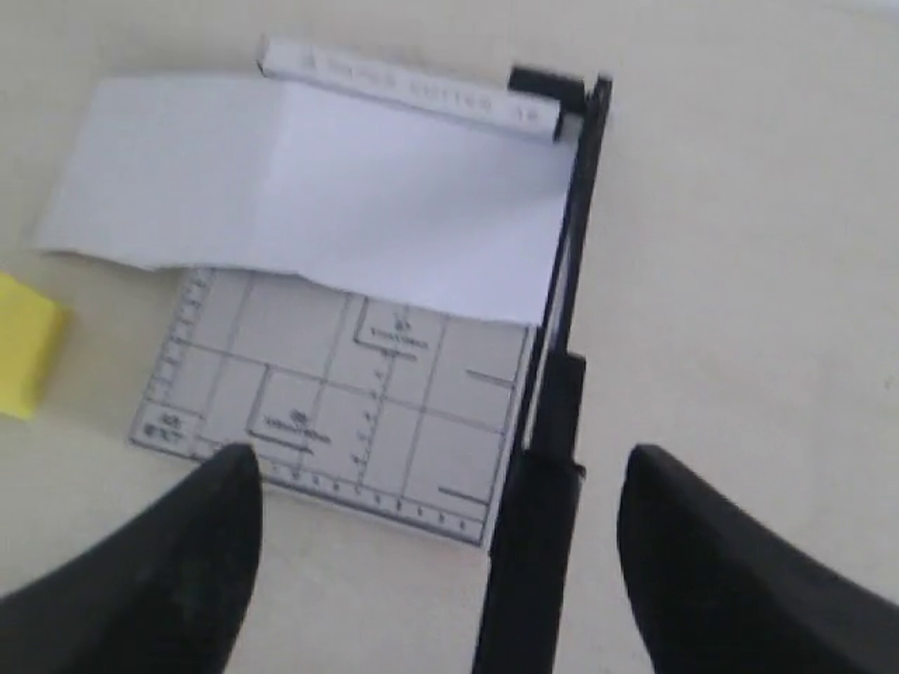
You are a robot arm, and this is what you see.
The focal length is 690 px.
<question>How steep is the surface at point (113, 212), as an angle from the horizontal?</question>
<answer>roughly 26°</answer>
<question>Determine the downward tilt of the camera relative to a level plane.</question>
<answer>roughly 77°</answer>
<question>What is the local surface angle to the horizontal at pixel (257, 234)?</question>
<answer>roughly 3°</answer>
